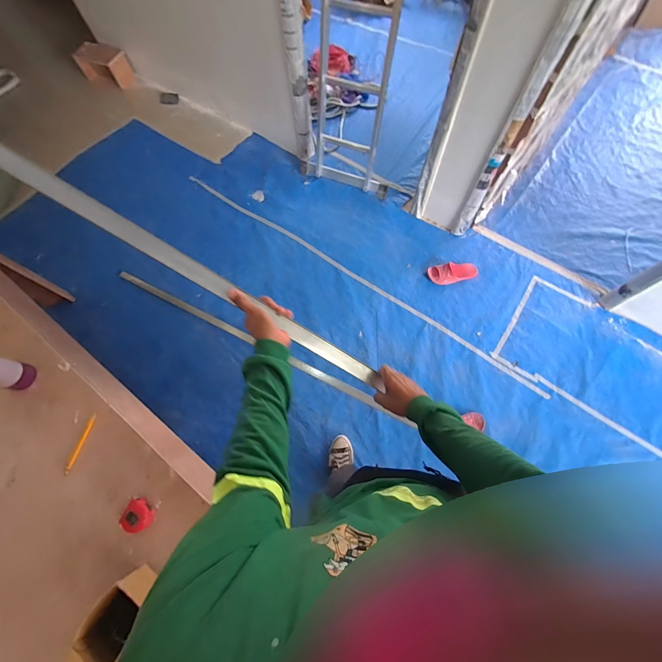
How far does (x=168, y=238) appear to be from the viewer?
190.1 centimetres

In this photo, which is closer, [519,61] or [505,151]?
[519,61]

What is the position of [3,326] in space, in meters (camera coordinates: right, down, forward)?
(-0.922, -0.012, 0.879)

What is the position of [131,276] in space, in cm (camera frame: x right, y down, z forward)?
(-109.5, -30.2, 171.8)

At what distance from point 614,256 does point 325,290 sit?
1.530 metres

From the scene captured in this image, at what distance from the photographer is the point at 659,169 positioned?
179.5cm

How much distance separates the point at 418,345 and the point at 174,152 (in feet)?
6.414

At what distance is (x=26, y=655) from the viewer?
25.72 inches

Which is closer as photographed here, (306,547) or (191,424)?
(306,547)

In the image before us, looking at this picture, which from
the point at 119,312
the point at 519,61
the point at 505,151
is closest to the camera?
the point at 519,61

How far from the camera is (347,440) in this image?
140.7cm

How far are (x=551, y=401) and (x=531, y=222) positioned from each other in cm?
102.6

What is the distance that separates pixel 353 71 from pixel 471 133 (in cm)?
145.3

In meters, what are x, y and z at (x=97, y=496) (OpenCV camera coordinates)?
(-0.591, 0.417, 0.789)

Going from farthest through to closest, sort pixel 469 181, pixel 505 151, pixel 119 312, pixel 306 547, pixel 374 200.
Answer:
1. pixel 374 200
2. pixel 119 312
3. pixel 469 181
4. pixel 505 151
5. pixel 306 547

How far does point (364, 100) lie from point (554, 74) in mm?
1375

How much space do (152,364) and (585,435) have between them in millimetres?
2046

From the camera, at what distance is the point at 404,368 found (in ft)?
4.952

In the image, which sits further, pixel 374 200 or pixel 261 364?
pixel 374 200

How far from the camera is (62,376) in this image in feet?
2.807

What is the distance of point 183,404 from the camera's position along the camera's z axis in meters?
1.537

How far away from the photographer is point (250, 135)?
2017 mm

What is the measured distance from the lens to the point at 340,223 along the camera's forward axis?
1859 mm
